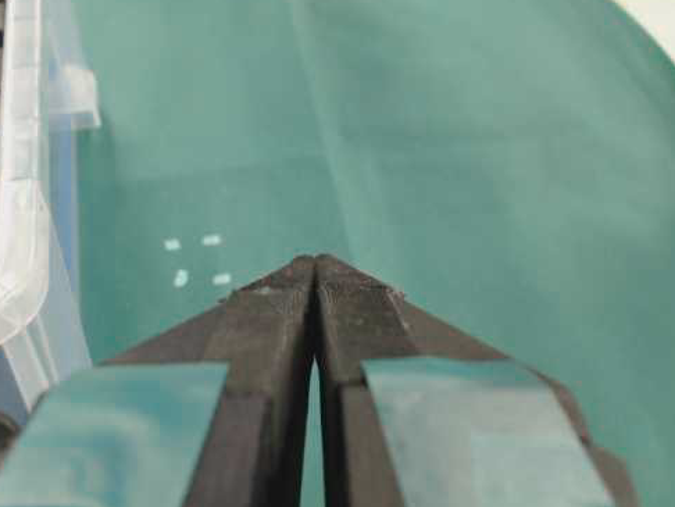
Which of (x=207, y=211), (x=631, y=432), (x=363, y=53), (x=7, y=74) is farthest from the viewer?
(x=363, y=53)

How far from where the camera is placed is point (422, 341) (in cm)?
10.5

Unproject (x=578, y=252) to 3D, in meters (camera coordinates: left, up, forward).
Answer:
(-0.128, 0.001, 0.477)

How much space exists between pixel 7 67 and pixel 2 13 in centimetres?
11.0

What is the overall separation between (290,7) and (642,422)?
14.69 inches

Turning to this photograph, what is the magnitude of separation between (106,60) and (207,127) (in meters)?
0.099

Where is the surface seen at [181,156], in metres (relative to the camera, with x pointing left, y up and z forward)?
(0.092, 0.057, 0.517)

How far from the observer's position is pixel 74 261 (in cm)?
44.9

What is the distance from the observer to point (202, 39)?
59.6cm

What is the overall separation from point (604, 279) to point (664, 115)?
0.149 m

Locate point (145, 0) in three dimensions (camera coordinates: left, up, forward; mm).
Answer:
(138, 181, 625)

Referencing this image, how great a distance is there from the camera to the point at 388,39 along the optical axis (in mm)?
602

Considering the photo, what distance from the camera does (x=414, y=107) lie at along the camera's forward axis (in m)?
0.553

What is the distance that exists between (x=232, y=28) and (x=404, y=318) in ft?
1.717

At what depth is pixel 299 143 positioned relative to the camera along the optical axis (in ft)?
1.728

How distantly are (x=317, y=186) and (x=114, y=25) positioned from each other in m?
0.212

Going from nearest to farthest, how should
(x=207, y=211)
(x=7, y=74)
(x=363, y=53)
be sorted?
(x=7, y=74) < (x=207, y=211) < (x=363, y=53)

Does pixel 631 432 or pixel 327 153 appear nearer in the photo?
pixel 631 432

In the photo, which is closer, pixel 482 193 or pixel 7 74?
pixel 7 74

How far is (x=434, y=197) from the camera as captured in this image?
500 mm

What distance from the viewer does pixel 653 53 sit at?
599mm

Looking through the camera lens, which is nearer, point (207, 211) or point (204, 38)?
point (207, 211)

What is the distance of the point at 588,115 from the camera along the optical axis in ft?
1.814
